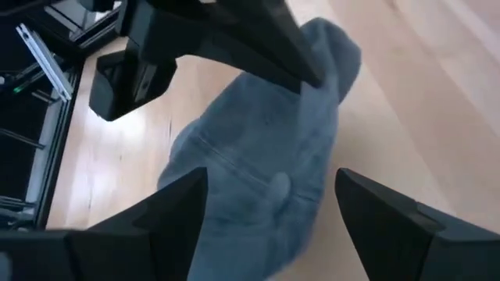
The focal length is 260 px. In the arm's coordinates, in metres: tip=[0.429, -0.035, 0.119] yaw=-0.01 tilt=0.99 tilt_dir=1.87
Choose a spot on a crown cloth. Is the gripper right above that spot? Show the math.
Crown cloth: at (313, 89)
Going straight down, the gripper lands at: (327, 237)
Gap right in the image ≈ 0.023 m, ignoring height (the point only appears left of the landing spot because of the viewpoint)
Gap up in the image ≈ 0.046 m
Image right, in the arm's axes = (cos(yaw), sin(yaw)) = (cos(-0.01), sin(-0.01)) = (1.000, -0.010)
Image up, in the arm's axes = (-sin(yaw), cos(yaw)) = (0.010, 1.000)
Move = gap right × image right + gap up × image up = 0.023 × (1.000, -0.010) + 0.046 × (0.010, 1.000) = (0.023, 0.046) m
New position = tip + move = (0.429, -0.035) + (0.023, 0.046) = (0.452, 0.011) m
Length of the move = √(0.023² + 0.046²) = 0.051 m
Lined up (within 0.02 m)? 0.051 ≥ 0.02, so no
